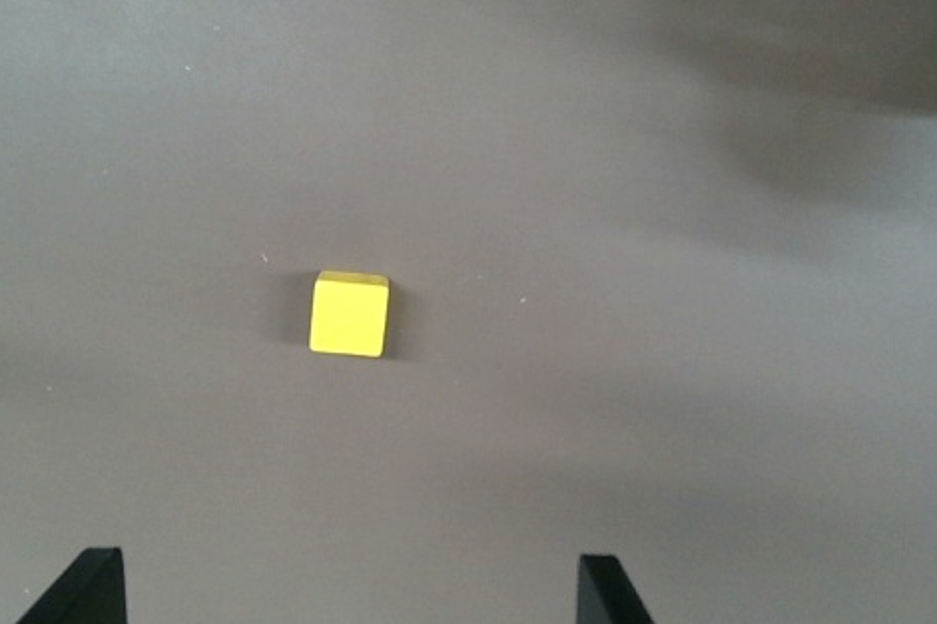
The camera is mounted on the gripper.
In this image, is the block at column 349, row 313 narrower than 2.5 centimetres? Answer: No
